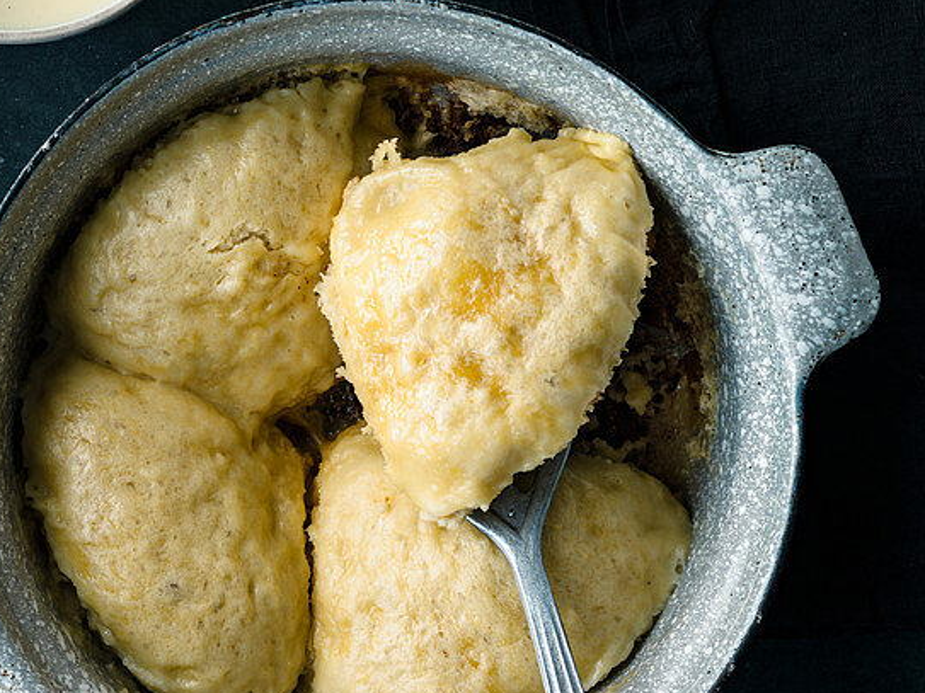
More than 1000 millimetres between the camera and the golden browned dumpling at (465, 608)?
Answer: no
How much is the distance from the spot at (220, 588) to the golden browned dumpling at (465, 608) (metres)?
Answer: 0.071 metres
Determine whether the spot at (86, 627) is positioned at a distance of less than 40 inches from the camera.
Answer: yes
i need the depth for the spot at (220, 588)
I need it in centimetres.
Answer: 57.9 centimetres
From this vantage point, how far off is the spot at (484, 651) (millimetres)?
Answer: 579 millimetres
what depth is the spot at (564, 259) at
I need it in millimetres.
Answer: 558 millimetres
